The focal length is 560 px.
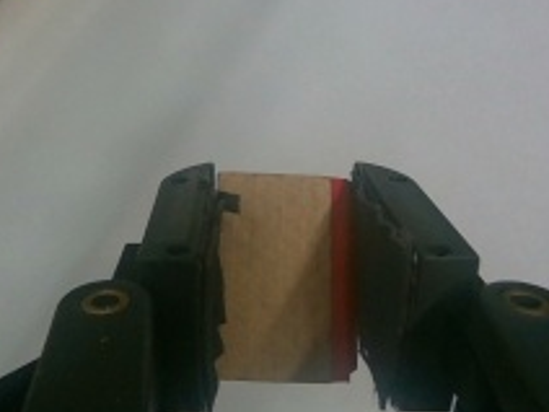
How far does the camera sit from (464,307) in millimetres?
75

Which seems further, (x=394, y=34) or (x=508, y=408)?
(x=394, y=34)

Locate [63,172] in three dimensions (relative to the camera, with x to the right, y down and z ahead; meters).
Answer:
(-0.082, -0.013, 0.213)

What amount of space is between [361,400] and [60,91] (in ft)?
0.543

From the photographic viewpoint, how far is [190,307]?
75 millimetres

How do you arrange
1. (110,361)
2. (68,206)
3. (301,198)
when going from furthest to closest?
(68,206) > (301,198) > (110,361)

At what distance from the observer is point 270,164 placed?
0.709 ft

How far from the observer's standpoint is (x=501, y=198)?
213mm

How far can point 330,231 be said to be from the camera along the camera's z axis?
0.090 m

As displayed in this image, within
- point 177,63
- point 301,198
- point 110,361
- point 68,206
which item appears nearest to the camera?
point 110,361

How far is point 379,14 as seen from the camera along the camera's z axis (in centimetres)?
24.1

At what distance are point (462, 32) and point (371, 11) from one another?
0.038m

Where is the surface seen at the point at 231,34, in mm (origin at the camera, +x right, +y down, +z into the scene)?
(-19, -73, 237)

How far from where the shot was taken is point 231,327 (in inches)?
3.45

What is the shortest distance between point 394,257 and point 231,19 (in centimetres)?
18.7

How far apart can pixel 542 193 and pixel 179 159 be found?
5.35 inches

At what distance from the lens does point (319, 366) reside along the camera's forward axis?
0.090m

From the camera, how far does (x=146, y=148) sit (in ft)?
0.714

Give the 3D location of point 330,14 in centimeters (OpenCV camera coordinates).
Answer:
(2.3, -8.2, 24.1)

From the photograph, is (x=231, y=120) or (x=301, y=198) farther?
(x=231, y=120)

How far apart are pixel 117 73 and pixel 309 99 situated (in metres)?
0.080
